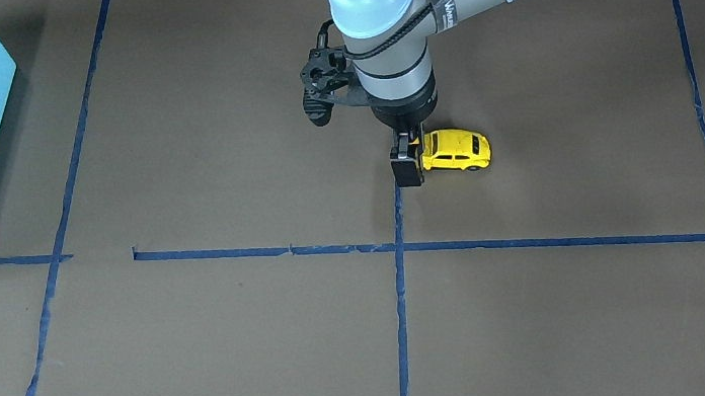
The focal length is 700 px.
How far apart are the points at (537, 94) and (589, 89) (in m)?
0.07
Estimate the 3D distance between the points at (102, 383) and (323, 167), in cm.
34.0
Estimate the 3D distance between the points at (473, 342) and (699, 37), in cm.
53.0
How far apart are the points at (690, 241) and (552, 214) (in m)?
0.17
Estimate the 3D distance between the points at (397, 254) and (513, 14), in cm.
38.0
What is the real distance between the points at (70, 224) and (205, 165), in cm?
16.7
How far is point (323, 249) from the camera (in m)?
0.83
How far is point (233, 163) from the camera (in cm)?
87.3
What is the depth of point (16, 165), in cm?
85.4
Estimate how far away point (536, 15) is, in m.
0.98
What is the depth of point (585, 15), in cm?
98.2
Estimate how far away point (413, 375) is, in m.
0.78
